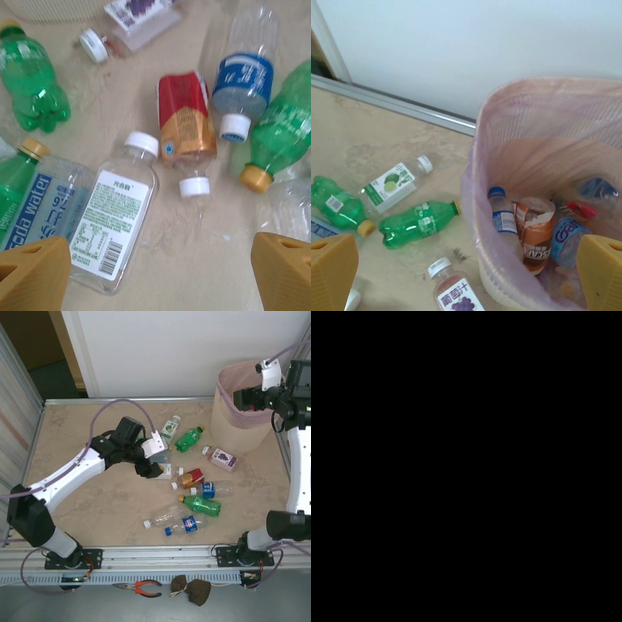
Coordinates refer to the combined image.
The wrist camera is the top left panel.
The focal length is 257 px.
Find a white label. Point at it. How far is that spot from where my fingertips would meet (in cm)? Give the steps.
Where the fingertips would meet: pixel (158, 245), depth ≈ 9.4 cm
White label: pixel (112, 230), depth ≈ 24.4 cm
Ahead = object depth - fingertip depth = 24.4 - 9.4 = 15.0 cm
Right of the fingertips ≈ -4.2 cm
Down from the fingertips ≈ 4.0 cm
Total distance = sqrt(ahead^2 + right^2 + down^2) = sqrt(15.0^2 + (-4.2)^2 + 4.0^2) = 16.1 cm
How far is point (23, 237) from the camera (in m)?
0.23
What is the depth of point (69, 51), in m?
0.36
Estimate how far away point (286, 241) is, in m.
0.08
